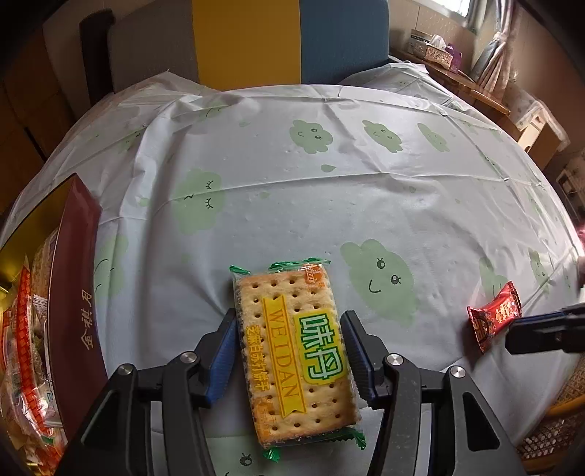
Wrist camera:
1. From this vantage point, how far off is the white cloud-print tablecloth seen at <329, 201> (m)?
Its depth is about 0.169 m.
2. Camera-to-point <310, 271> range (m)?
Looks like 0.120 m.
3. Estimate depth: point <244, 164>. Answer in m.
Depth: 0.185 m.
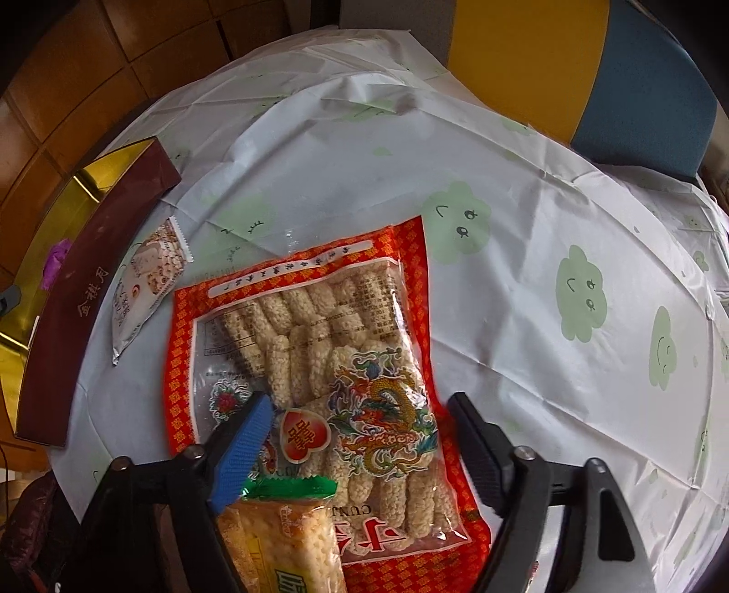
4. From this vantage point, how far off is point <166, 442> (m)?
Its depth is about 0.115 m.
5. Camera-to-green-topped cracker pack seen at <287, 538> range (m)?
Looks like 0.071 m.
6. Estimate depth: point <371, 512>. Answer in m.
Depth: 0.091 m.
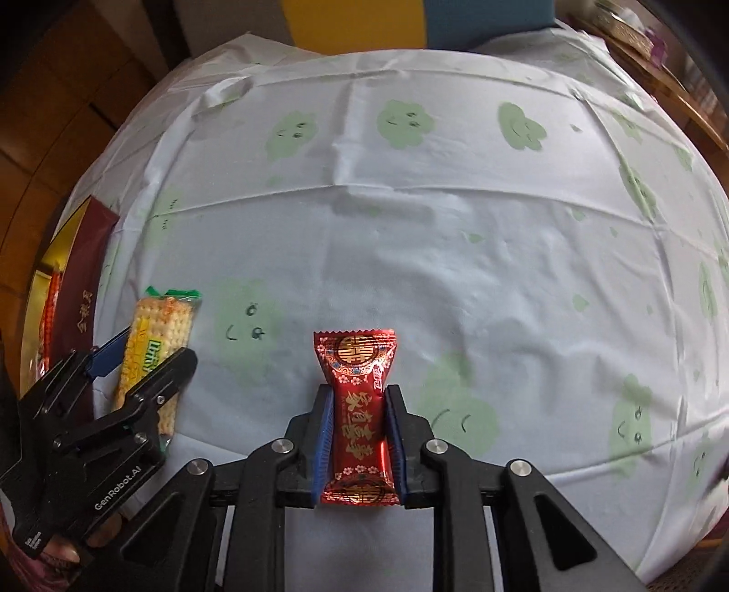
7. From this vantage point, how far off is the red candy wrapper seen at <360, 410> (m)?
Its depth is about 0.107 m.
8. Camera-to-point <403, 242> range (m)?
Looks like 0.152 m.
9. Estimate depth: point <393, 429>. Answer in m.
Depth: 0.091 m.
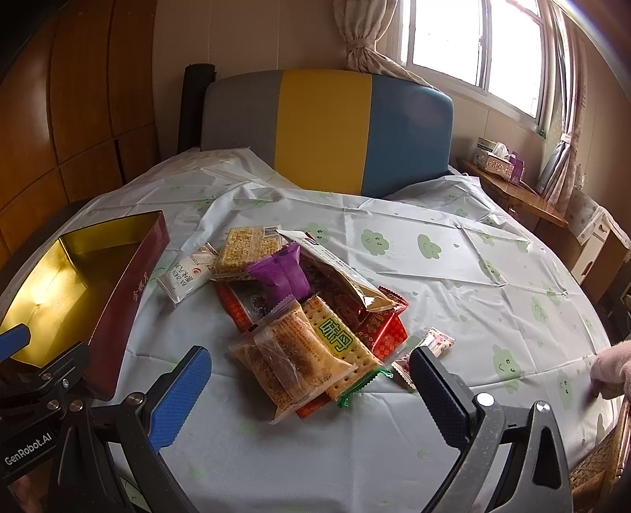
10. From this vantage point, how far off is the cloud-print tablecloth seen at <454, 284> (m)?
Its depth is about 0.308 m.
11. Camera-to-point <443, 229> range (m)?
Looks like 0.427 m.
12. Estimate depth: point <191, 303>. Answer in m.
Depth: 0.249 m.
